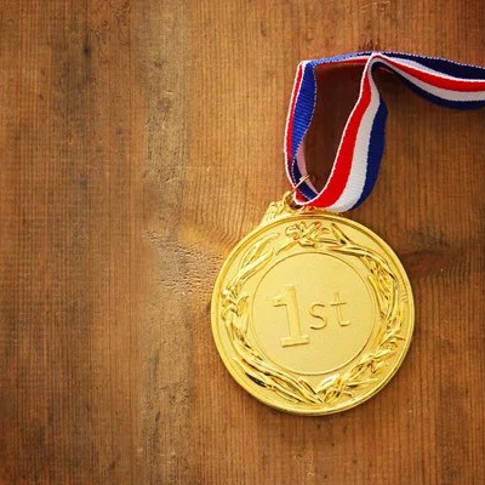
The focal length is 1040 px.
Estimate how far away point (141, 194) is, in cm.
26.1
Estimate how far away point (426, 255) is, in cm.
26.4
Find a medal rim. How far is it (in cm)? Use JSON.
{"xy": [251, 386], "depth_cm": 25.6}
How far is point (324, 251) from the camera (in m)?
0.256
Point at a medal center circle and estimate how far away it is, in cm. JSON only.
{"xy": [313, 312], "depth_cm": 25.5}
